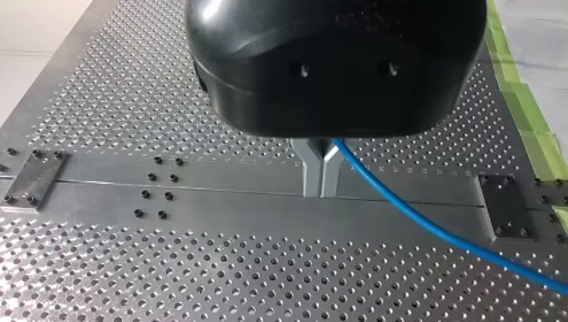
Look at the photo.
The spot at (39, 158) lies at roughly 57.3 cm from the camera.
The distance from the spot at (465, 307) to the spot at (166, 172) is 41.0 cm.
The estimated depth of the spot at (528, 262) from the camera is 48.5 cm.
Measured from the camera, the closer of the spot at (465, 307) and the spot at (200, 200) is the spot at (465, 307).
